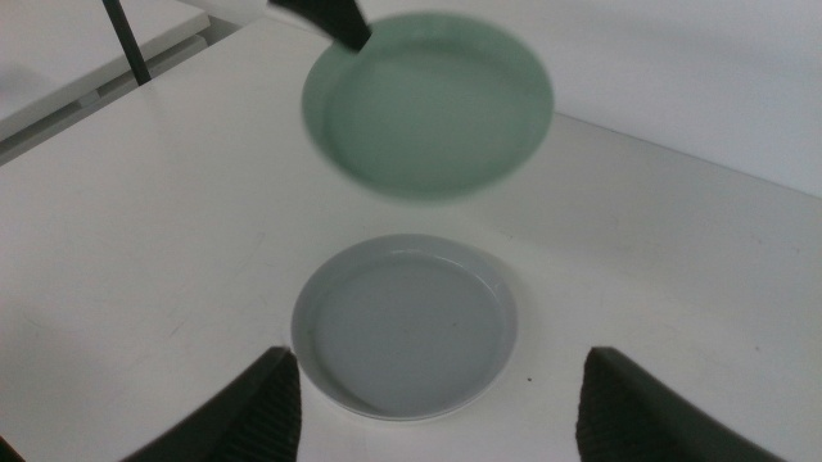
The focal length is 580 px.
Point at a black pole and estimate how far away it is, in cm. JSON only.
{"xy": [126, 37], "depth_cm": 73.2}
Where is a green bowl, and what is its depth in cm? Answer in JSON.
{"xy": [430, 104], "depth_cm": 42.8}
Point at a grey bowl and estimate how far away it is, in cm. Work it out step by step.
Location: (405, 320)
Edges: (290, 327), (518, 327)
Size in the image = 518 - 290 = 228 px
Real size ≈ 18.5 cm
Distance = focal length × real size / size in the image = 580 × 18.5 / 228 = 47.1 cm
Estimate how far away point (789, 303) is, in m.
0.497
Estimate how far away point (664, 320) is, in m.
0.492
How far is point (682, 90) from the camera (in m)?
0.603
